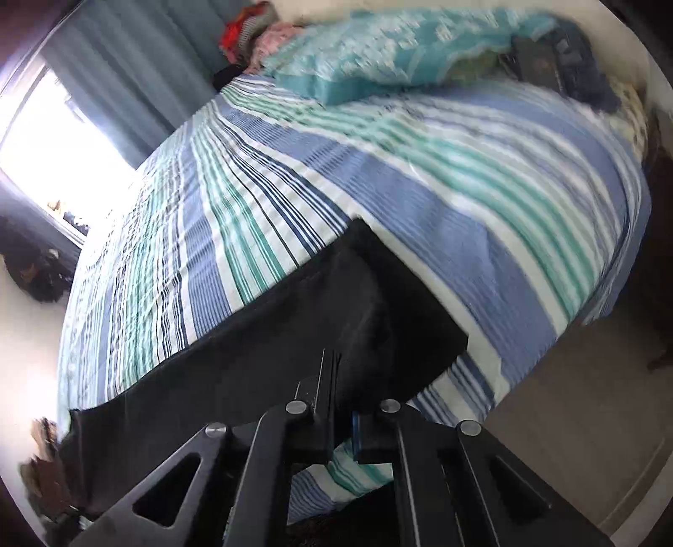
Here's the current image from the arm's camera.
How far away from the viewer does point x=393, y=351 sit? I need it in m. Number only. 0.148
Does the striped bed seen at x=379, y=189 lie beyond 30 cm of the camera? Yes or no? No.
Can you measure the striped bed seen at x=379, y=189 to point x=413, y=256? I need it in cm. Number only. 8.3
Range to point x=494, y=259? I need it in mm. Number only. 152
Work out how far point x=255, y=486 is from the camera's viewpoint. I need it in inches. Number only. 1.7
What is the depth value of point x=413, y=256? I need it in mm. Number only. 180
